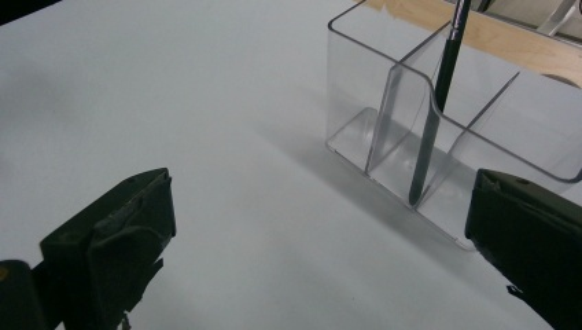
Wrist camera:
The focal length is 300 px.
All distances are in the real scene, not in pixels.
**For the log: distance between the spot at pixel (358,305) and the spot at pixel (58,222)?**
~8.6 inches

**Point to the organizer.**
(439,145)

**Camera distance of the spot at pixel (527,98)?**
~9.8 inches

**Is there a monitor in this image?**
No

